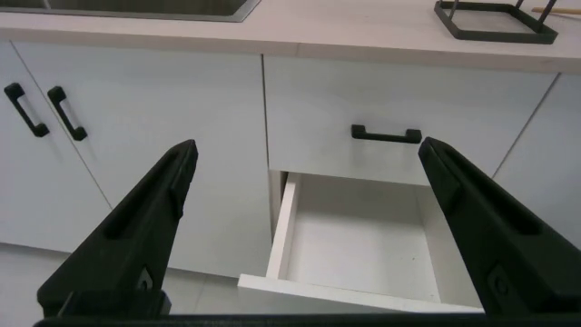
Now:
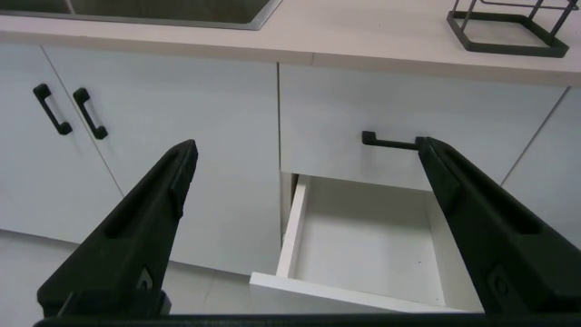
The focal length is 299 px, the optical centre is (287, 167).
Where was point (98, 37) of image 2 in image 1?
[71, 31]
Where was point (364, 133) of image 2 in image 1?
[353, 126]
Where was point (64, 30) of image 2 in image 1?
[34, 24]
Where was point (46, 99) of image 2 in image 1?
[19, 99]
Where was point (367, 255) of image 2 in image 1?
[360, 253]
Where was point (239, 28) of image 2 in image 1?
[222, 20]
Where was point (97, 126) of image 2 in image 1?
[75, 127]
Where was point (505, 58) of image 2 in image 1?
[494, 45]
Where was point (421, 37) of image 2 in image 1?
[409, 27]
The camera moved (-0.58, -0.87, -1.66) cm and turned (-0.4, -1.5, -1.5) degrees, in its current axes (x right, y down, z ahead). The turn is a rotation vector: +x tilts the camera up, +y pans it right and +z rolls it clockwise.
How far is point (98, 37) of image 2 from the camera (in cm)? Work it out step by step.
Match in image 1: (71, 31)
Lens distortion: small
Without the rotation = (71, 31) rotated by (0.4, 1.5, 1.5) degrees = (86, 26)
Disparity in x = 86 − 98 = -12 px
Pixels from centre = 86 − 287 = -201 px
Depth = (focal length × move right − pixels from centre × move ahead) / disparity = (299 × (-0.58) − (-201) × (-1.66)) / (-12) = (-173.42 − 333.66) / (-12) = -507.08 / (-12) = 42.3 cm
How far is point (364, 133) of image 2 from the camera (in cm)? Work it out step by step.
Match in image 1: (353, 126)
Lens distortion: small
Without the rotation = (353, 126) rotated by (0.4, 1.5, 1.5) degrees = (362, 125)
Disparity in y = 125 − 133 = -8 px, too small to triangulate
Depth ≈ 46.5 cm
